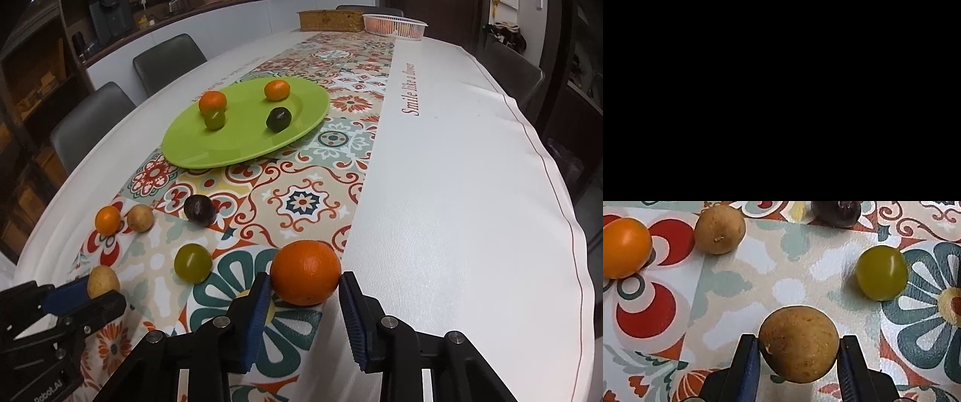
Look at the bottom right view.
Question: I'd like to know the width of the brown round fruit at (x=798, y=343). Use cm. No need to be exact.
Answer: About 3 cm across.

